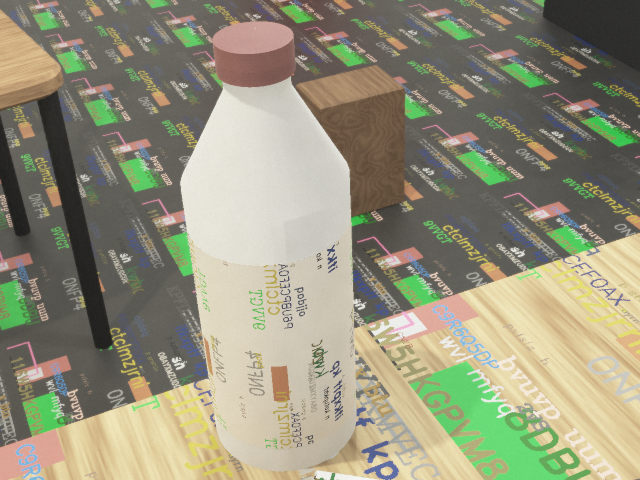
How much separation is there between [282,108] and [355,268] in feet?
4.156

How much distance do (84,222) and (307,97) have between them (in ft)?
1.551

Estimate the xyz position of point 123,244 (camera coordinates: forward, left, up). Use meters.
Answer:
(1.706, 0.350, -0.008)

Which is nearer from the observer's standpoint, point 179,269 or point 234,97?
point 234,97

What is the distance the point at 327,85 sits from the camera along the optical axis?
5.427 ft

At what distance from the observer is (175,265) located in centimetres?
164.7

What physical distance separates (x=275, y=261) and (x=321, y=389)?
0.075m

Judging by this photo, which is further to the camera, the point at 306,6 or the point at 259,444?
the point at 306,6

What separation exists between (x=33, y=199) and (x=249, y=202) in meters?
1.576

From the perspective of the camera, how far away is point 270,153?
1.169 feet

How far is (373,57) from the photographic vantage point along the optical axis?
2309mm

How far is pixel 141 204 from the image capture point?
5.944ft

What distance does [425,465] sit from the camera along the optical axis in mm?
437

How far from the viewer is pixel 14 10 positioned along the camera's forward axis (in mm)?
2664

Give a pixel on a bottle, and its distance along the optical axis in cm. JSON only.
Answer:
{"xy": [272, 260], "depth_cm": 36.9}

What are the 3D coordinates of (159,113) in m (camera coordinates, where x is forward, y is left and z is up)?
(2.116, 0.355, 0.280)

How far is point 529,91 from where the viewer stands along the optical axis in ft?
6.978
